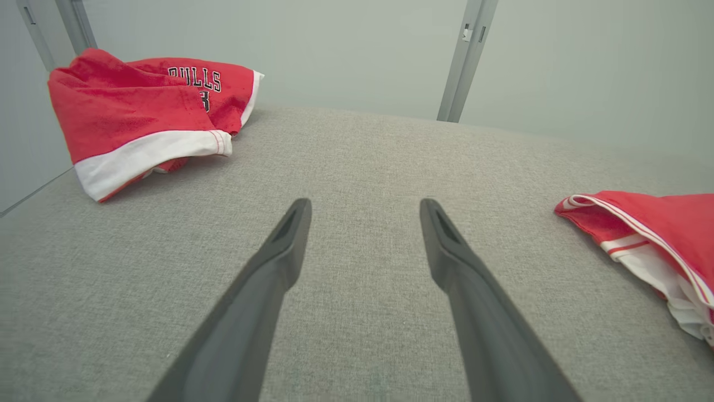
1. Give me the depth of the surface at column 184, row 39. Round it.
0.70 metres.
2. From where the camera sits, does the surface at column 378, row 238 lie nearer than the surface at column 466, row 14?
Yes.
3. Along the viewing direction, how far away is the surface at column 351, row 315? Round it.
0.18 metres.
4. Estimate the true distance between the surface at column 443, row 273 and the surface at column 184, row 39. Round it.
0.89 metres.
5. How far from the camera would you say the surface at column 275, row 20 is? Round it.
0.67 metres.
